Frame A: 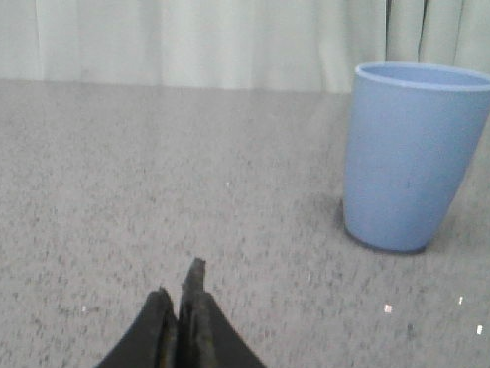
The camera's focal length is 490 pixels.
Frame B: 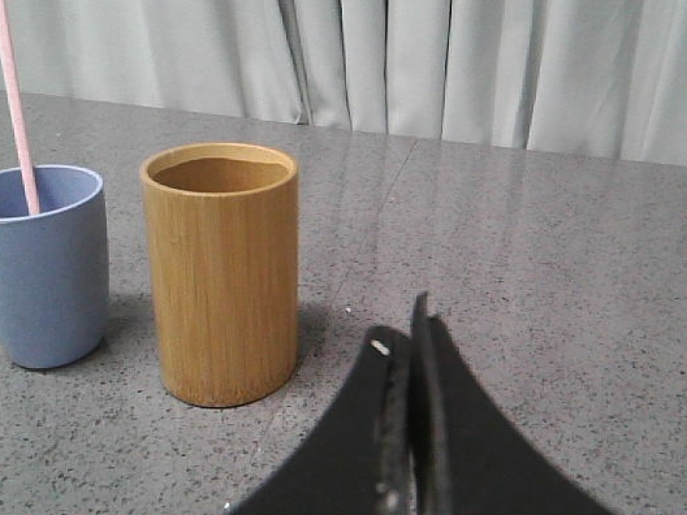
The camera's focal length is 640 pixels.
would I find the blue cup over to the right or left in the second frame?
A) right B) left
B
